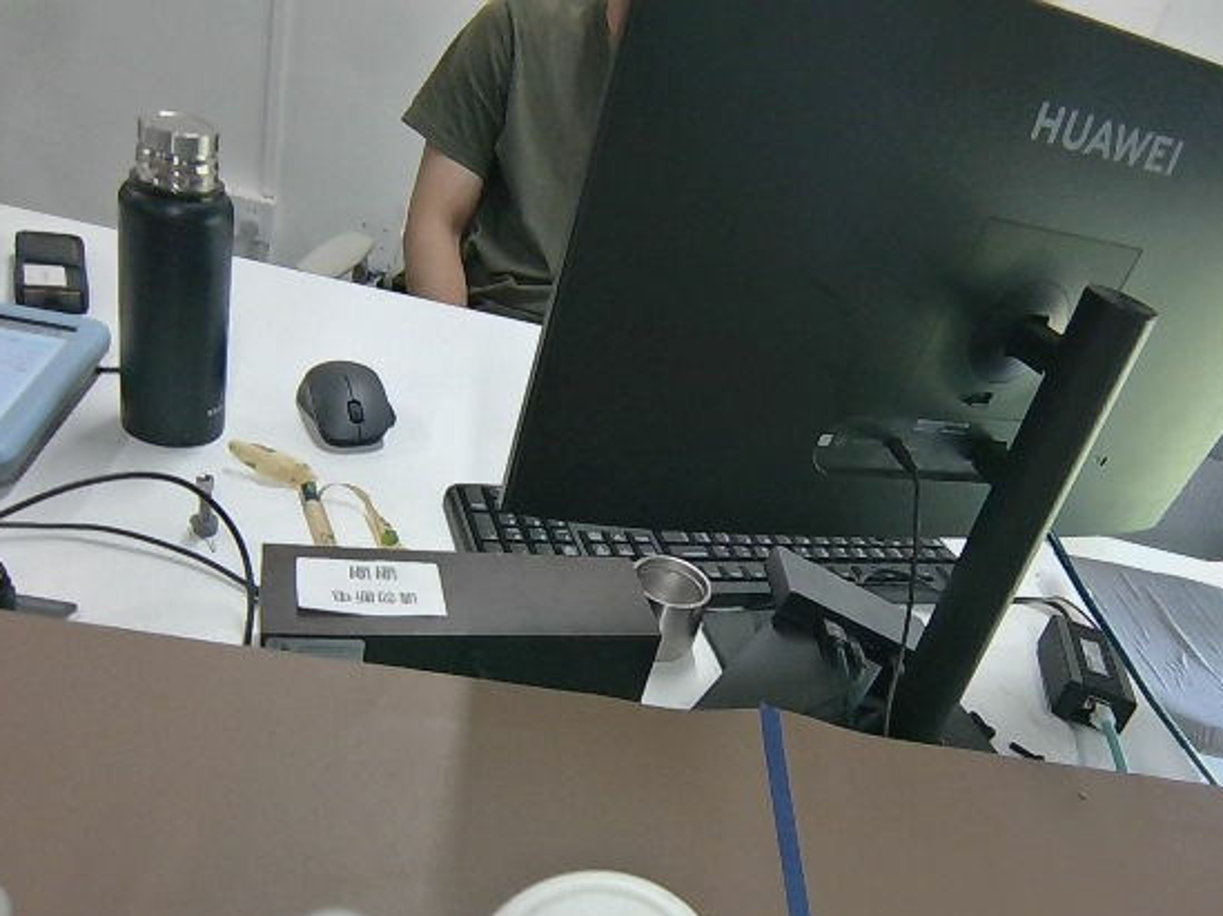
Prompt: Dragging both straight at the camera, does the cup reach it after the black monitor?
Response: yes

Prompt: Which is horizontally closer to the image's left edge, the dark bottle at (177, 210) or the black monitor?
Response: the dark bottle

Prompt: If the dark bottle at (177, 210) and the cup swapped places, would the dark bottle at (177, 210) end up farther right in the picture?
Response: yes

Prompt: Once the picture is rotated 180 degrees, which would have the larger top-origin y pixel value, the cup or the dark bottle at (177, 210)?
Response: the dark bottle

